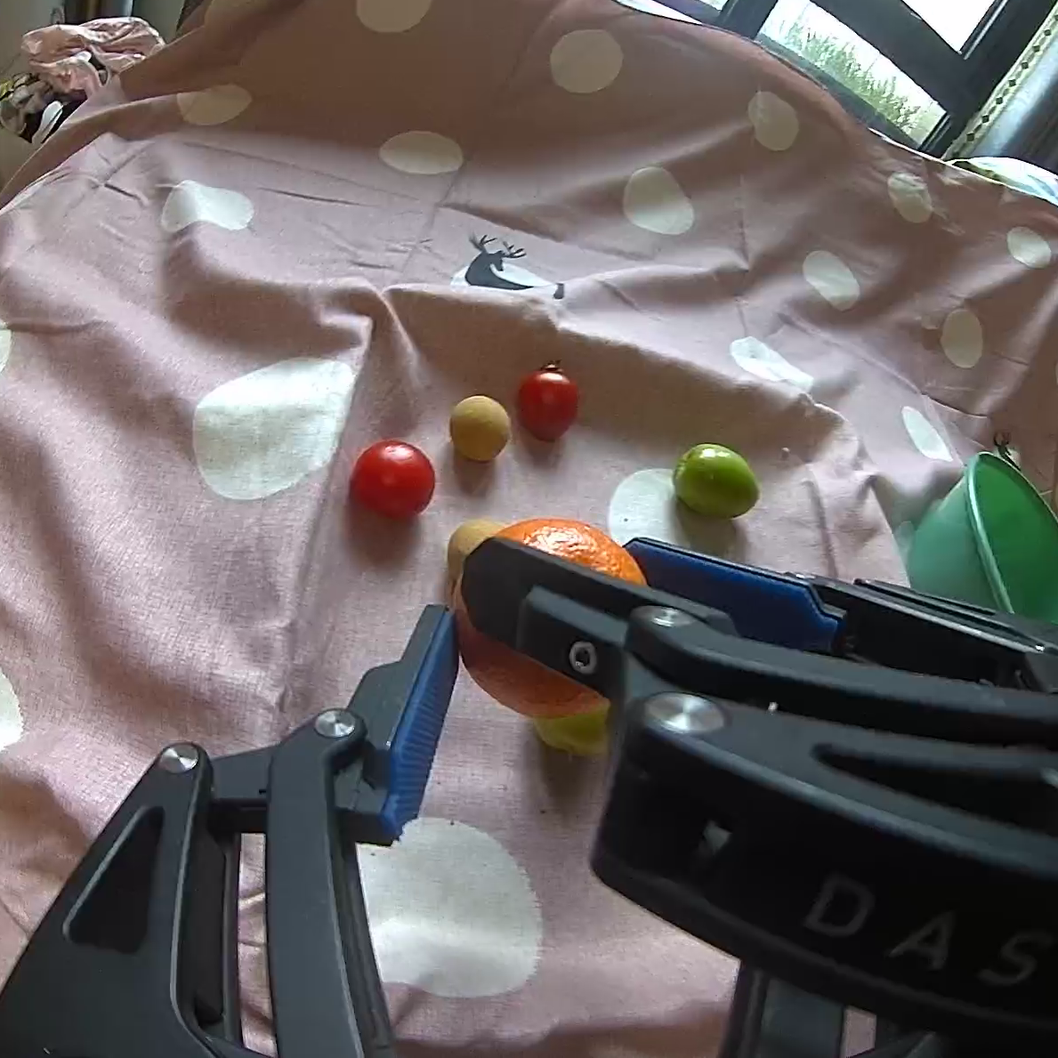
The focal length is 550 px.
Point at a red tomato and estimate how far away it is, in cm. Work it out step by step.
Position in the image: (391, 481)
Edges: (380, 512), (408, 444)
Size in the image = sqrt((408 - 380)**2 + (512 - 444)**2) = 74 px
True size ~ 2.7 cm
Distance from the camera = focal length * true size / size in the image = 550 * 2.7 / 74 = 20.1 cm
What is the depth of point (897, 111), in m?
0.982
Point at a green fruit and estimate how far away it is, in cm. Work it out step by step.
Position in the image: (717, 481)
Edges: (710, 516), (723, 447)
Size in the image = sqrt((723 - 710)**2 + (516 - 447)**2) = 70 px
True size ~ 3.3 cm
Distance from the camera = focal length * true size / size in the image = 550 * 3.3 / 70 = 25.9 cm
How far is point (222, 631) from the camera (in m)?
0.131
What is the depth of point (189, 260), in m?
0.207
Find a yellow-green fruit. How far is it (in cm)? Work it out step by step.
Position in the image: (480, 425)
Edges: (479, 395), (479, 461)
Size in the image = 461 - 395 = 66 px
True size ~ 2.7 cm
Distance from the camera = focal length * true size / size in the image = 550 * 2.7 / 66 = 22.5 cm
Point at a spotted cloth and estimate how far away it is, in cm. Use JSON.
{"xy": [410, 168], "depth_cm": 34.9}
